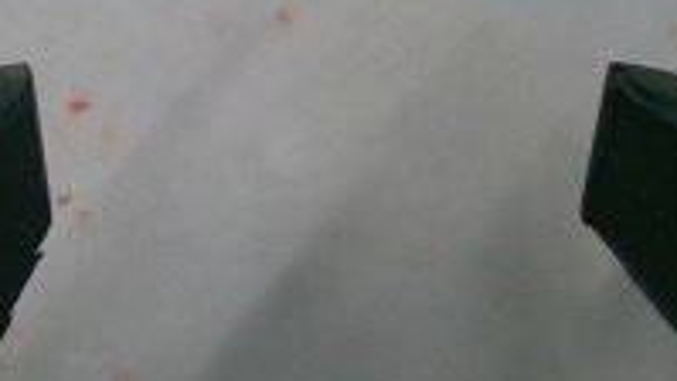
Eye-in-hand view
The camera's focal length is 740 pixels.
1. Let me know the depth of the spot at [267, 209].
0.130 metres.
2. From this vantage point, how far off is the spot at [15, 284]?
0.094 metres.
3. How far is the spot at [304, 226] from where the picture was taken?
0.127 metres.
